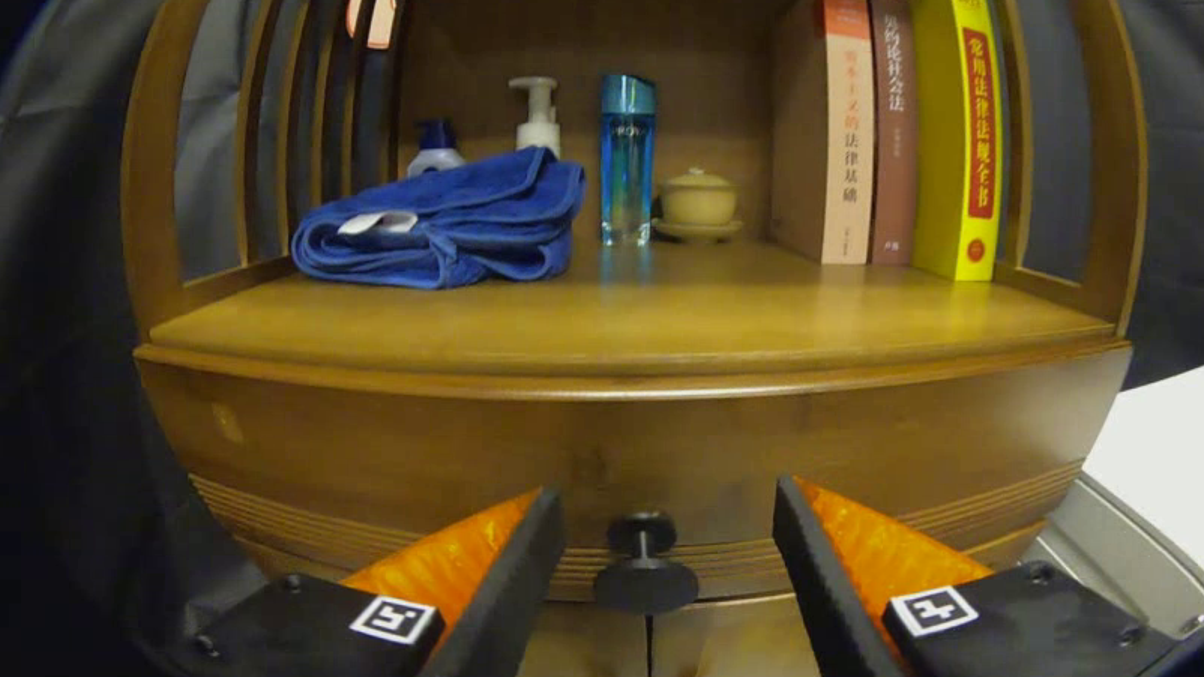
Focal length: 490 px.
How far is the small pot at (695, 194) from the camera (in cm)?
45.7
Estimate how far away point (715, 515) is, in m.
0.180
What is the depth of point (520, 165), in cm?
33.0
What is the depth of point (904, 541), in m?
0.097
